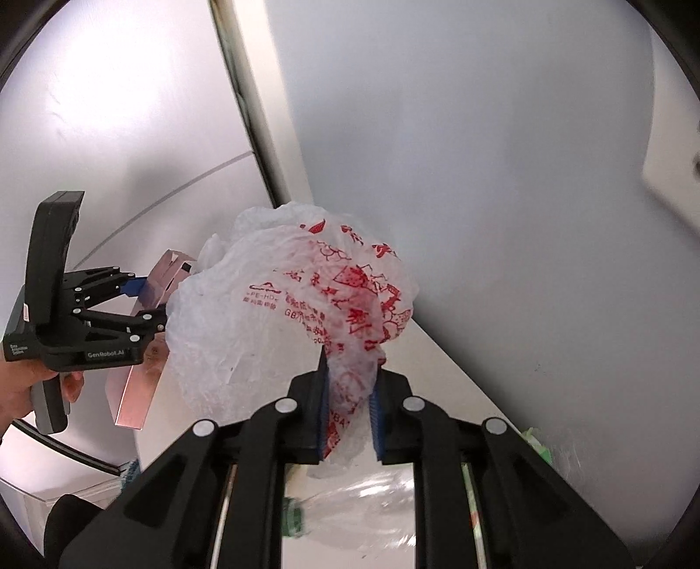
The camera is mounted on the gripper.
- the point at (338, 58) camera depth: 13.2 centimeters
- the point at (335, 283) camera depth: 10.8 centimeters
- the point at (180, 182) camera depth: 28.6 centimeters
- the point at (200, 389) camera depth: 10.5 centimeters
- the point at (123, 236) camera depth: 27.2 centimeters
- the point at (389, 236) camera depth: 22.2 centimeters
